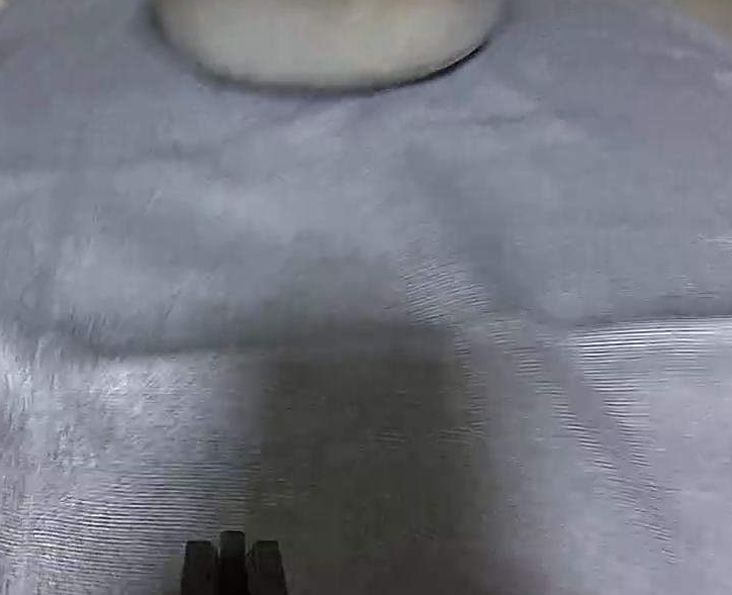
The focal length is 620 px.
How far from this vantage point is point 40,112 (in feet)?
0.916

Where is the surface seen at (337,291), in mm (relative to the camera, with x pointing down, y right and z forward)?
(-2, -9, 195)

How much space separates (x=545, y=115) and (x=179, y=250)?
160mm

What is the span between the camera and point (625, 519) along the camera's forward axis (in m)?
0.148

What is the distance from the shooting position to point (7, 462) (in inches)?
6.31

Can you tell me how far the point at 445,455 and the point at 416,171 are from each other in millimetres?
111

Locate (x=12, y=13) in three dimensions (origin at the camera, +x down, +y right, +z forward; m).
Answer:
(-0.231, -0.250, 0.384)

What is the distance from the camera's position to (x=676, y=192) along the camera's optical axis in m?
0.223

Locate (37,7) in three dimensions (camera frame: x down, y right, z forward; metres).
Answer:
(-0.229, -0.226, 0.382)

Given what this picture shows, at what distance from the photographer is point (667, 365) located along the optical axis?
0.578 feet

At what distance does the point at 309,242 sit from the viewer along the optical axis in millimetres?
208

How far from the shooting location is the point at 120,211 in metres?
0.225

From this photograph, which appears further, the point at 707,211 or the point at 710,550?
the point at 707,211

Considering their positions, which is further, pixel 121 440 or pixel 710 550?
pixel 121 440

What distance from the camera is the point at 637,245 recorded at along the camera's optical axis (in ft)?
0.674

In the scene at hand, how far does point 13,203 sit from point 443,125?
183 millimetres

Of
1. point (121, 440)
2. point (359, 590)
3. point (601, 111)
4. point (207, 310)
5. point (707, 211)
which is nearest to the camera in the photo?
point (359, 590)

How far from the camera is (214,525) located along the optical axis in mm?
149

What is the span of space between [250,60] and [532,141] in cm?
12.8

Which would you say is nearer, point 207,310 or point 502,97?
point 207,310

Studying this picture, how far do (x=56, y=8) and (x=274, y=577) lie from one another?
1.400 ft

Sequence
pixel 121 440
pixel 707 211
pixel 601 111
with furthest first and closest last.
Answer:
pixel 601 111, pixel 707 211, pixel 121 440
